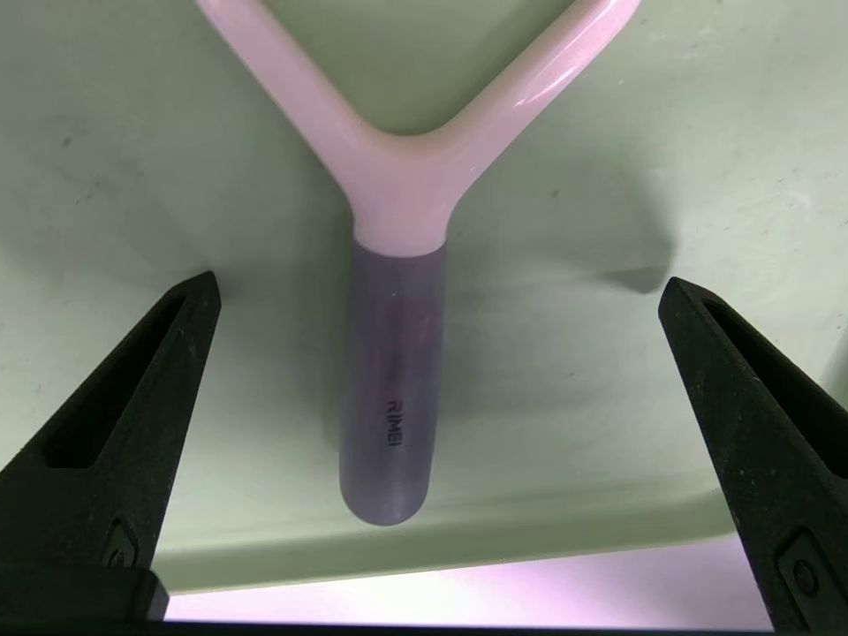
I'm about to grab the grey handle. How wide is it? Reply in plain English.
Approximately 2.0 centimeters.
